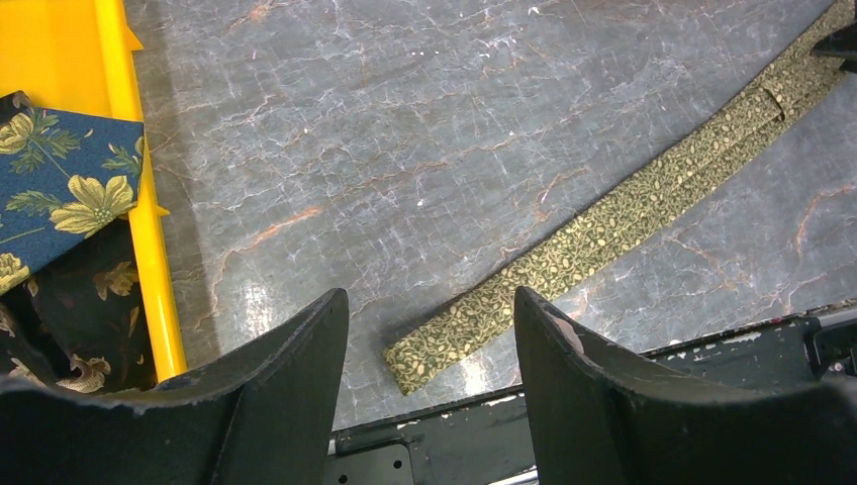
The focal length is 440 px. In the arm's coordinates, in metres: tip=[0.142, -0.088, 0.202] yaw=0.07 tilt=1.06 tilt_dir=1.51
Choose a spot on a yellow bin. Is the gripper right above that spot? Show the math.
Yellow bin: pixel (70, 40)
Going straight down, the gripper lands at: (374, 307)
Gap right in the image ≈ -0.220 m
Gap up in the image ≈ 0.187 m
Image right, in the arm's axes = (cos(yaw), sin(yaw)) = (cos(0.07), sin(0.07)) = (0.998, 0.070)
Image up, in the arm's axes = (-sin(yaw), cos(yaw)) = (-0.070, 0.998)
Move = gap right × image right + gap up × image up = -0.220 × (0.998, 0.070) + 0.187 × (-0.070, 0.998) = (-0.233, 0.171) m
Goal = tip + move = (0.142, -0.088) + (-0.233, 0.171) = (-0.091, 0.083) m
Distance to move = √((-0.233)² + 0.171²) = 0.289 m
Lined up (within 0.02 m)? 0.289 ≥ 0.02, so no
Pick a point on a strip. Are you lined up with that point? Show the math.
Strip: pixel (679, 177)
Going straight down, the gripper lands at: (374, 307)
Gap right in the image ≈ 0.284 m
Gap up in the image ≈ 0.121 m
Image right, in the arm's axes = (cos(yaw), sin(yaw)) = (cos(0.07), sin(0.07)) = (0.998, 0.070)
Image up, in the arm's axes = (-sin(yaw), cos(yaw)) = (-0.070, 0.998)
Move = gap right × image right + gap up × image up = 0.284 × (0.998, 0.070) + 0.121 × (-0.070, 0.998) = (0.275, 0.141) m
Goal = tip + move = (0.142, -0.088) + (0.275, 0.141) = (0.417, 0.053) m
Distance to move = √(0.275² + 0.141²) = 0.309 m
Lined up (within 0.02 m)? 0.309 ≥ 0.02, so no
